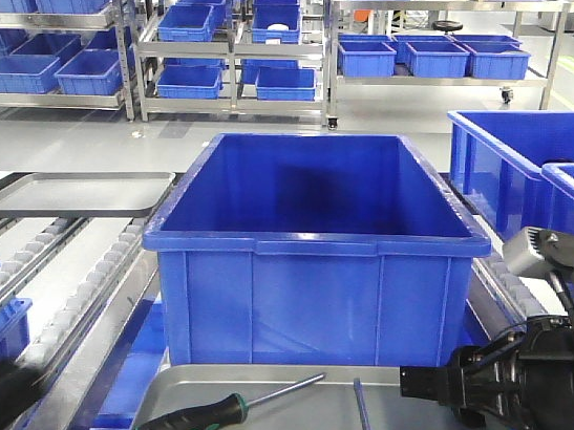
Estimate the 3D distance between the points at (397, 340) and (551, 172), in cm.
33.9
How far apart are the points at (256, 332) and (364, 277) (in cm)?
13.4
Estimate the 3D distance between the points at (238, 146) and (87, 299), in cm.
37.2
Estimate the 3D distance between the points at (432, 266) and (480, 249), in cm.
5.1
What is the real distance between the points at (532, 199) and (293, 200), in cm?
41.8
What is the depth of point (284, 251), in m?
0.510
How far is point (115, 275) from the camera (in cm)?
84.1
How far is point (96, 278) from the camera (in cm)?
80.5
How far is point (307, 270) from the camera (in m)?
0.540
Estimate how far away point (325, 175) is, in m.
0.974
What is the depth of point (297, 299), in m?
0.550
